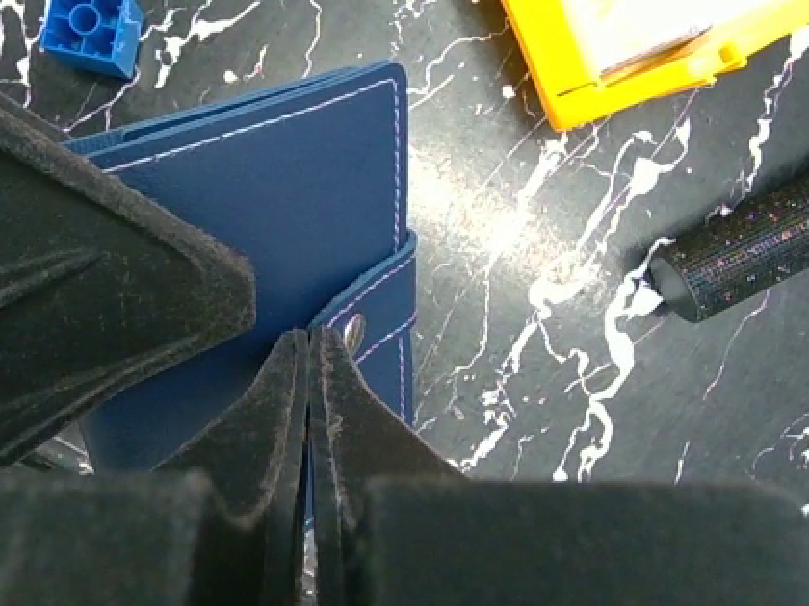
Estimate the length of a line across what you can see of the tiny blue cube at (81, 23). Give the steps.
True size ≈ 3.9 cm
Endpoints: (48, 17), (138, 35)
Size in pixels = √((138 - 48)² + (35 - 17)²) = 92 px
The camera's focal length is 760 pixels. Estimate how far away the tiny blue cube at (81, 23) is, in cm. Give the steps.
Distance = focal length × true size / size in pixels = 760 × 3.9 / 92 = 32.2 cm
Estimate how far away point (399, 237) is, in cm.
16.3
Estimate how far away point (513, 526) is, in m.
0.032
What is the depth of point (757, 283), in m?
0.344
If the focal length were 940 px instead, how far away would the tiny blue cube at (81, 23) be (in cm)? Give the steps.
Distance = focal length × true size / size in pixels = 940 × 3.9 / 92 = 39.8 cm
